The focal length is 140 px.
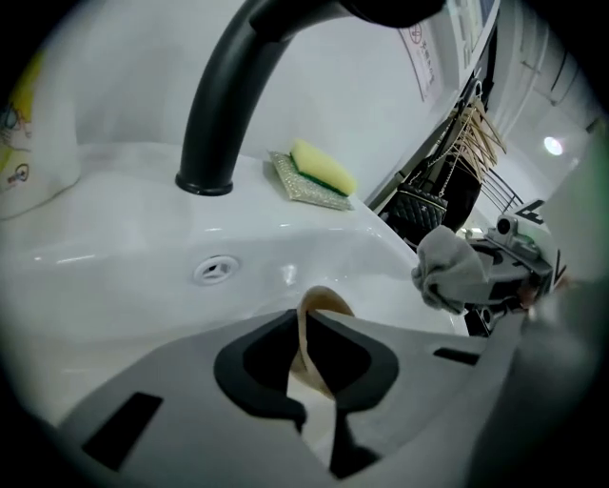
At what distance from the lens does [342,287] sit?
268mm

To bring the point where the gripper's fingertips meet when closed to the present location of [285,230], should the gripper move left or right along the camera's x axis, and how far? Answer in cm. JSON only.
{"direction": "left", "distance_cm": 2.4}

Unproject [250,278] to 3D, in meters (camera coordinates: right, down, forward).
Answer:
(-0.048, 0.033, 0.121)

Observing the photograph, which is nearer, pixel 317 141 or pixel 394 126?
pixel 317 141

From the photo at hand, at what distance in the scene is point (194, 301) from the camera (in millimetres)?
87

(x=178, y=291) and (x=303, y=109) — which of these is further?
(x=303, y=109)

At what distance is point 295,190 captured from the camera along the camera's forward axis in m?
0.143

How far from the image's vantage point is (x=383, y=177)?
439 millimetres

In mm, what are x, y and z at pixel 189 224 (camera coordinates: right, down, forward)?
(-67, -10, 71)

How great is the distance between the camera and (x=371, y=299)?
0.254 m

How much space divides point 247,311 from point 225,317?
3.0cm

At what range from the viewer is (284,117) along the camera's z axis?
0.543ft

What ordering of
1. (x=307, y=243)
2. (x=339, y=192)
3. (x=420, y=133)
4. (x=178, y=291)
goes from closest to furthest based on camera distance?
(x=178, y=291), (x=307, y=243), (x=339, y=192), (x=420, y=133)

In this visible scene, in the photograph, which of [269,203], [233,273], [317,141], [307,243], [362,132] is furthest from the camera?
[362,132]

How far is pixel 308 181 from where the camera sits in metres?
0.161

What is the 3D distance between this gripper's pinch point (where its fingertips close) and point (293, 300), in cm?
10.4

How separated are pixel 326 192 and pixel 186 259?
0.539 feet

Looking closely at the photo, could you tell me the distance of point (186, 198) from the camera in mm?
79

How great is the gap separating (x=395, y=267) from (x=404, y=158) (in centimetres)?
41.7

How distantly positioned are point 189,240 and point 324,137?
0.267 m

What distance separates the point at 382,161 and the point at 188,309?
0.517 m

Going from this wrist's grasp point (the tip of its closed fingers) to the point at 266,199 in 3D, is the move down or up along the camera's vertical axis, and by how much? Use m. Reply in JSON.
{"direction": "up", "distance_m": 0.093}

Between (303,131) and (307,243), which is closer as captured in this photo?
(307,243)

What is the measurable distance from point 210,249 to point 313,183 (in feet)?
0.440

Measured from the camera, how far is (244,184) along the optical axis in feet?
0.407

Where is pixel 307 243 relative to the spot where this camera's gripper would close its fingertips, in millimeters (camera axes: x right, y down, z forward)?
(-5, -52, 45)

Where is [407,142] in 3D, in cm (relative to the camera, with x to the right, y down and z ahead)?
(33.2, -32.1, 34.8)
